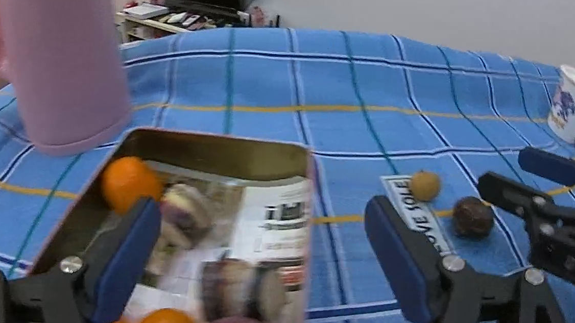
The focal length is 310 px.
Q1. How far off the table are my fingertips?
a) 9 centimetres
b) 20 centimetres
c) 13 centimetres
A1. a)

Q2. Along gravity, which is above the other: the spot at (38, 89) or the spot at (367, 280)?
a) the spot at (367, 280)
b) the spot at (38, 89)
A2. b)

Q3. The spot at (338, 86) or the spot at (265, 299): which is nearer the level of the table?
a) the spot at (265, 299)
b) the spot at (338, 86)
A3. b)

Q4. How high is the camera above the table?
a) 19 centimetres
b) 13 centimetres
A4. a)

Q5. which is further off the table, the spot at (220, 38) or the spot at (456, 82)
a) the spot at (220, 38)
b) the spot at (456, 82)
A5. a)

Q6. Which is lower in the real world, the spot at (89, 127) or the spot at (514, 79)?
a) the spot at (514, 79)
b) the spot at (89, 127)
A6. b)

